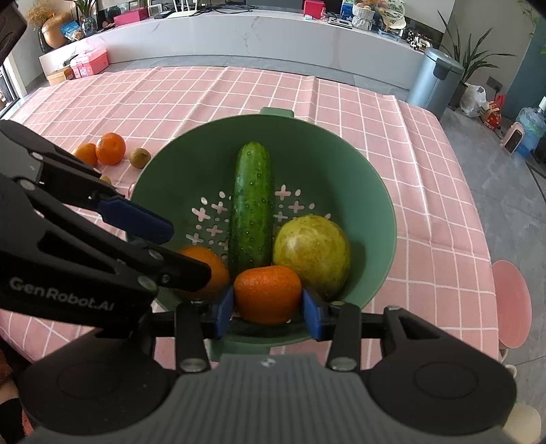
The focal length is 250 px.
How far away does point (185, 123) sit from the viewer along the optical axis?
327mm

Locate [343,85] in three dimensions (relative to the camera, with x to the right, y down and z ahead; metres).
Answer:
(0.140, -0.277, 0.419)

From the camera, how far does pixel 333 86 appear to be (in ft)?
1.351

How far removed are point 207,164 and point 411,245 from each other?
0.225 meters

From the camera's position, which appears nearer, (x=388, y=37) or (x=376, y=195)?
(x=376, y=195)

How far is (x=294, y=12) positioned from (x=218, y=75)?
140.3cm

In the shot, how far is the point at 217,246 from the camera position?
0.762 ft

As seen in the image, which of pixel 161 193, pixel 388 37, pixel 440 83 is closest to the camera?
pixel 161 193

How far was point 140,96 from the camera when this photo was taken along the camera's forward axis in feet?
1.238

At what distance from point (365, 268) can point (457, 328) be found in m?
0.146

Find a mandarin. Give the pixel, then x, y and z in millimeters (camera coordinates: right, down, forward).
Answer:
(267, 293), at (-1, 34, 135)

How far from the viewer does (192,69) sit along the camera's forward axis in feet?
1.418

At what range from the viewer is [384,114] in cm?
37.8

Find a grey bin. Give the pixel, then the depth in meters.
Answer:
(433, 82), 0.947 meters

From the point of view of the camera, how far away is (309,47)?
48.65 inches

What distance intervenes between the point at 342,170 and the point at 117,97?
44.4 centimetres

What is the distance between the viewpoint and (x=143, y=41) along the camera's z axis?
125.2 centimetres

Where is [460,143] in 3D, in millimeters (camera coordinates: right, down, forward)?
(1049, -477, 1061)

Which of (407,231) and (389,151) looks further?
(389,151)
